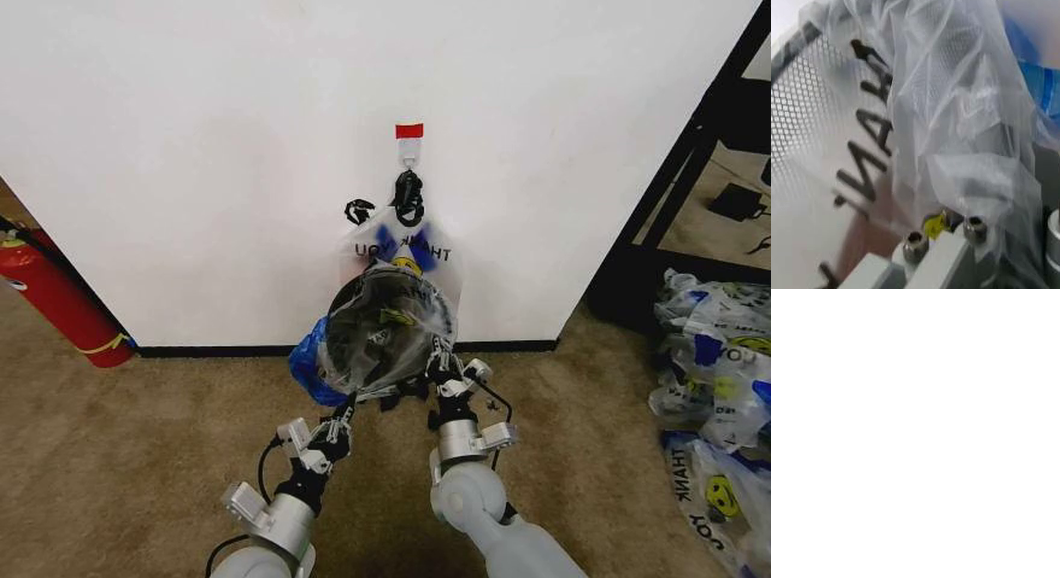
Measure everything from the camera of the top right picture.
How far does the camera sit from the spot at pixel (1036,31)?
Approximately 270 mm.
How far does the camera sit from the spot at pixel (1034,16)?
Approximately 261 mm.
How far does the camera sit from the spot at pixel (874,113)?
Approximately 187 mm.
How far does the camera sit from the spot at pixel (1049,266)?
Approximately 91 mm.
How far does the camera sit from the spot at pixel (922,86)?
Approximately 122 mm.
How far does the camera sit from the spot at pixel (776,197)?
Approximately 194 mm.
